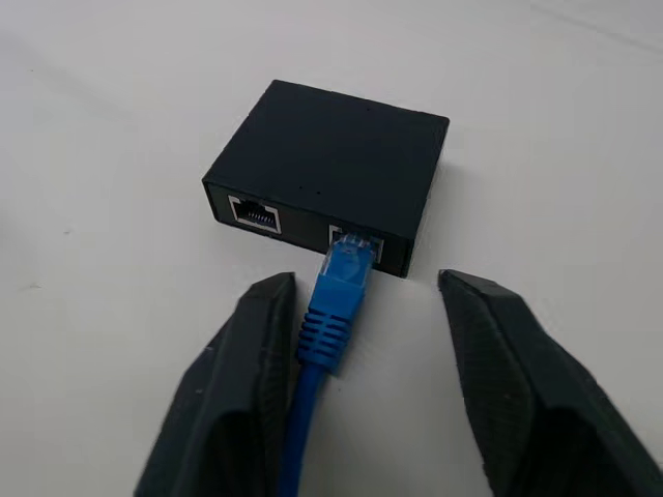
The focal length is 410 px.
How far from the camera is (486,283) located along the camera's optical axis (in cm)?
9.2

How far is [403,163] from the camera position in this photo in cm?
10.6

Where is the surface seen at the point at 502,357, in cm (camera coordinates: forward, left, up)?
(6.6, -2.9, -1.8)

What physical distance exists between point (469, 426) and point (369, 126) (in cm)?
7.9

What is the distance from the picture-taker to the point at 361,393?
0.294 feet

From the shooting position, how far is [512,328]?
68mm

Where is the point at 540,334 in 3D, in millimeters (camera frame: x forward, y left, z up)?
(67, -35, -14)

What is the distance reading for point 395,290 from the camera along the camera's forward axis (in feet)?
0.345

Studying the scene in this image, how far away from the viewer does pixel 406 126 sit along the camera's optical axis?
0.114 m

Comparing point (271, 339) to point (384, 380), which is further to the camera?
point (384, 380)

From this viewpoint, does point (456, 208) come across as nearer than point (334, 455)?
No

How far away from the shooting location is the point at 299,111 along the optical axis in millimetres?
118

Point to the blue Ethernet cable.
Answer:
(337, 302)

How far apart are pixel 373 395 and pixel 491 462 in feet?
0.085

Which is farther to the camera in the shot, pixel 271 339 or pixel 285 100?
pixel 285 100

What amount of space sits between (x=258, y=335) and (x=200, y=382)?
0.038 ft

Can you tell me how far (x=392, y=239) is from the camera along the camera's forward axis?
0.095 m

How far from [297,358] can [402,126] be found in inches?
2.73
